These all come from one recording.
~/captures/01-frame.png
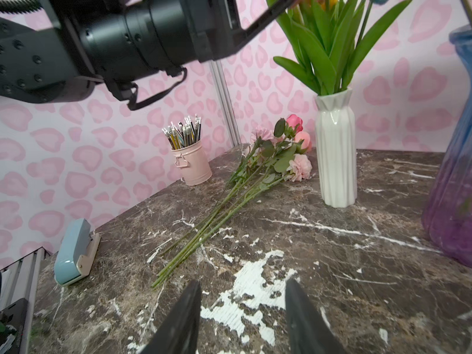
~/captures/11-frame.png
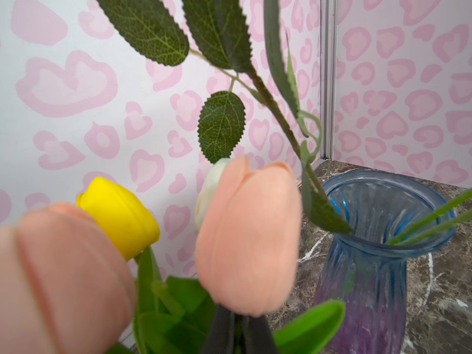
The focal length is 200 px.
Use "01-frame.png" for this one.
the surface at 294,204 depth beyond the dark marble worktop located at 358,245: 12 centimetres.
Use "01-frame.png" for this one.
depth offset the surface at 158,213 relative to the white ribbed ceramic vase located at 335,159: 22 centimetres.
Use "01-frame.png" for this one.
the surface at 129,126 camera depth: 66 centimetres.
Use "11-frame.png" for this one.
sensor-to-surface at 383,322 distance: 21 centimetres.
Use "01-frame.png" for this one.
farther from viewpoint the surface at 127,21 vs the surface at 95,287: The surface at 95,287.
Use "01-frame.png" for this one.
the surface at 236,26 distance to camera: 17 centimetres.
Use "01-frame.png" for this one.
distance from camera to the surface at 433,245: 24 centimetres.
